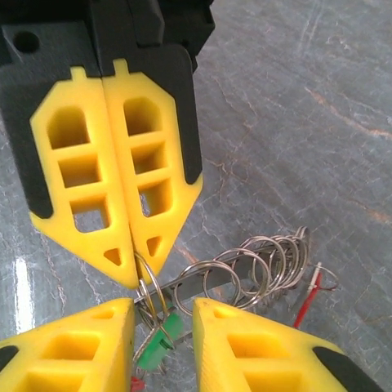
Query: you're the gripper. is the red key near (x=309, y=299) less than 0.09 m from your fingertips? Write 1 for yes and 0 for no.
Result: 0
